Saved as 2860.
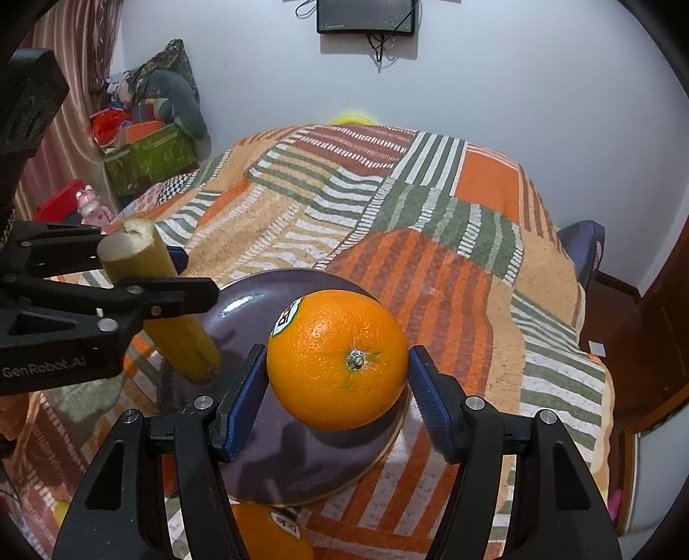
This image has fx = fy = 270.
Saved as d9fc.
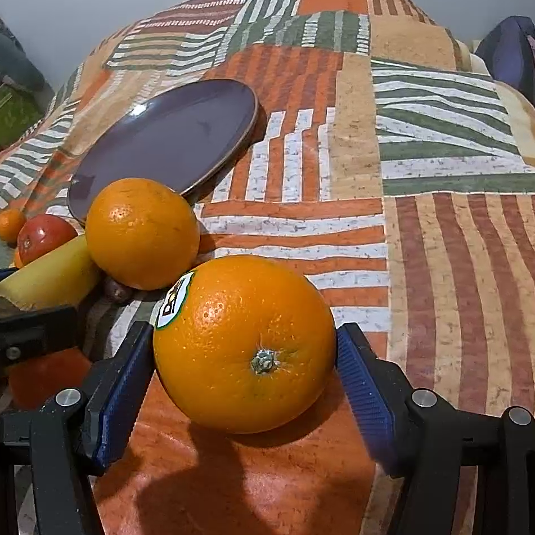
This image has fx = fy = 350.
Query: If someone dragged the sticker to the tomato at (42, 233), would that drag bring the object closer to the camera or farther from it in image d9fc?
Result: farther
